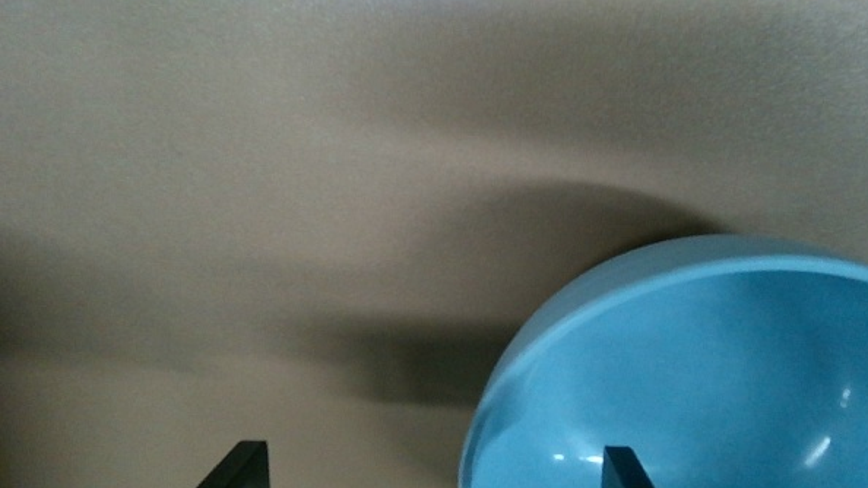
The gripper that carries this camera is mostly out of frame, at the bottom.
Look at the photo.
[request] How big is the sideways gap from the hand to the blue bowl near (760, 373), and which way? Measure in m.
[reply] Right by 0.105 m.
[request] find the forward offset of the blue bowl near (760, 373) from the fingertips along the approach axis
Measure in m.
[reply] 0.024 m.
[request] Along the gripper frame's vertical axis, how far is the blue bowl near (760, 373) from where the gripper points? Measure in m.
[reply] Up by 0.023 m.
